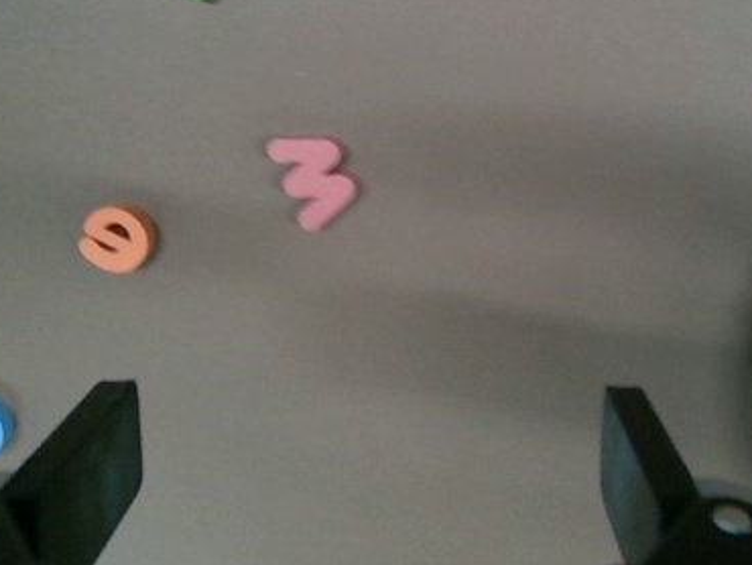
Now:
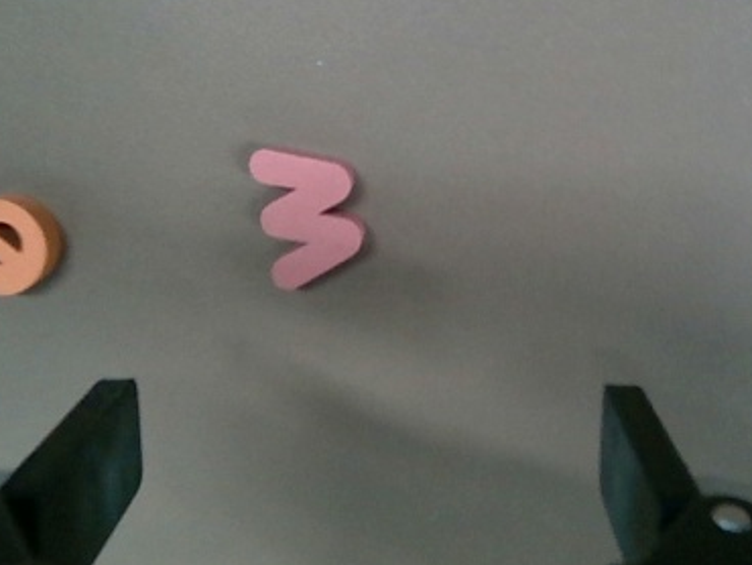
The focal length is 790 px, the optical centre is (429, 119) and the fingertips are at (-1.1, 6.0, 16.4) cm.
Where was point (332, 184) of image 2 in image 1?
[327, 154]
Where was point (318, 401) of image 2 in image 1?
[349, 303]
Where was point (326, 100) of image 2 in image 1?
[311, 98]
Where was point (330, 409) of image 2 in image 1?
[359, 308]
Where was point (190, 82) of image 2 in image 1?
[215, 103]
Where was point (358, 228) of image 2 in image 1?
[351, 180]
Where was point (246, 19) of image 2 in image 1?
[245, 54]
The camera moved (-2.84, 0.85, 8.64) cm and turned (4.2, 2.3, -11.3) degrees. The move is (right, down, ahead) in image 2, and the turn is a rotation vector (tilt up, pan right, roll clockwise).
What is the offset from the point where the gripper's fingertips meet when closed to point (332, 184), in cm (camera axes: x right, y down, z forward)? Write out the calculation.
Same point in image 1: (327, 154)
Lens distortion: small
Corrected for the turn = (327, 154) rotated by (-4.2, -2.3, 11.3) degrees = (283, 188)
Shift in x = 283 - 332 = -49 px
Pixels from centre = 283 - 429 = -146 px
Depth = (focal length · move right - pixels from centre · move ahead) / shift = (790 · (-2.84) - (-146) · 8.64) / (-49) = (-2243.6 - (-1261.44)) / (-49) = -982.16 / (-49) = 20.0 cm
Right of the camera = (x - centre x) · depth / focal length = (332 - 429) · 20.0 / 790 = -2.5 cm
Down from the camera = (y - centre y) · depth / focal length = (184 - 119) · 20.0 / 790 = 1.6 cm
From the fingertips = (right, down, depth) - fingertips = (-2.5, 1.6, 20.0) - (-1.1, 6.0, 16.4) = (-1.4, -4.4, 3.6) cm
Would the fingertips close on that exact spot? no
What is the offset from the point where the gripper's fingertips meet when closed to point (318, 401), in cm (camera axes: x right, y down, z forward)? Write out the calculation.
Same point in image 1: (349, 303)
Lens distortion: small
Corrected for the turn = (349, 303) rotated by (-4.2, -2.3, 11.3) degrees = (274, 343)
Shift in y = 343 - 401 = -58 px
Pixels from centre = 343 - 119 = 224 px
Depth = (focal length · move down - pixels from centre · move ahead) / shift = (790 · 0.85 - 224 · 8.64) / (-58) = (671.5 - 1935.36) / (-58) = -1263.86 / (-58) = 21.8 cm
Right of the camera = (x - centre x) · depth / focal length = (318 - 429) · 21.8 / 790 = -3.1 cm
Down from the camera = (y - centre y) · depth / focal length = (401 - 119) · 21.8 / 790 = 7.8 cm
From the fingertips = (right, down, depth) - fingertips = (-3.1, 7.8, 21.8) - (-1.1, 6.0, 16.4) = (-2.0, 1.8, 5.4) cm
Would the fingertips close on that exact spot? no
